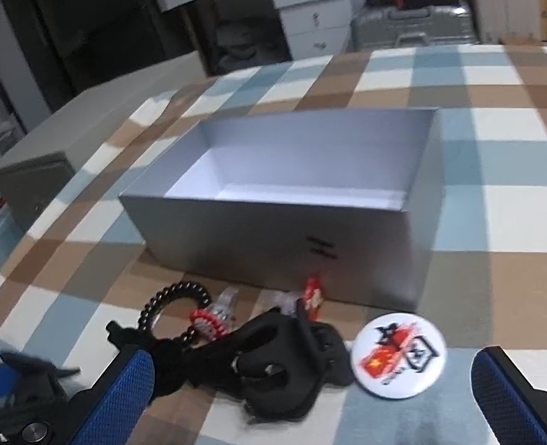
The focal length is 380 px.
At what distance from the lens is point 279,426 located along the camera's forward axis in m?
0.153

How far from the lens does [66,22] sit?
1939 mm

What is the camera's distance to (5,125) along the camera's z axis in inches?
60.59

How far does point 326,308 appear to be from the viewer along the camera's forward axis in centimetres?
19.7

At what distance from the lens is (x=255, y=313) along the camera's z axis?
21.0 cm

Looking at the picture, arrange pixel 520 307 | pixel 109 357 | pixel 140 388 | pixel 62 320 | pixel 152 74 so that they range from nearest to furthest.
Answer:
1. pixel 140 388
2. pixel 520 307
3. pixel 109 357
4. pixel 62 320
5. pixel 152 74

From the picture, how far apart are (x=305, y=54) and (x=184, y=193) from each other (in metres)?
1.632

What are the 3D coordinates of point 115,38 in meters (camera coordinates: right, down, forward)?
(-0.939, -1.061, 1.904)

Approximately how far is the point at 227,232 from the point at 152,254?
0.111 m

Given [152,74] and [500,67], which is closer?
[500,67]

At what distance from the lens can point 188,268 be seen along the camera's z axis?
25.0 centimetres

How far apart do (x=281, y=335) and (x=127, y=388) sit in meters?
0.077

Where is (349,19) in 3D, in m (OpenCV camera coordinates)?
(0.314, -0.909, 1.511)

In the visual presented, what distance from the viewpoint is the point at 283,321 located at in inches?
6.39

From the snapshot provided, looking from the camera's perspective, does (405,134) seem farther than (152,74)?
No

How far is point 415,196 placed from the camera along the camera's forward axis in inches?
5.96

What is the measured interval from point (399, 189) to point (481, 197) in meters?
0.056

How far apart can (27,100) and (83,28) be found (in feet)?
3.417

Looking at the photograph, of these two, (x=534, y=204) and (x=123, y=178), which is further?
(x=123, y=178)

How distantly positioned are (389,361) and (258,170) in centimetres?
18.5

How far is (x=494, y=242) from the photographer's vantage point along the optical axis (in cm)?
19.1

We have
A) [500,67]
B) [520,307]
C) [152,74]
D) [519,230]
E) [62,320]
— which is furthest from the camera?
[152,74]

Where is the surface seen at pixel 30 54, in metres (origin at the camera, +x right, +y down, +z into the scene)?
(-1.838, -1.245, 2.216)
